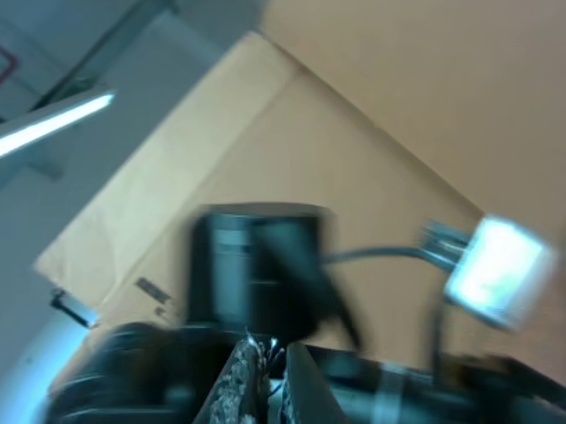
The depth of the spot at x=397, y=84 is 76.8cm.
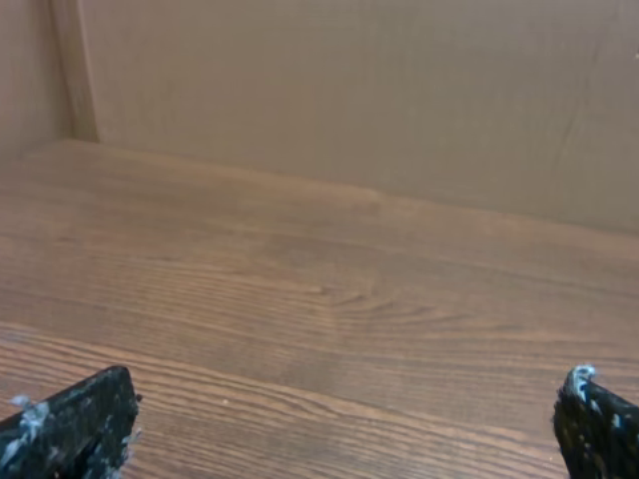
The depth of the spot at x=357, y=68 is 56.0cm.
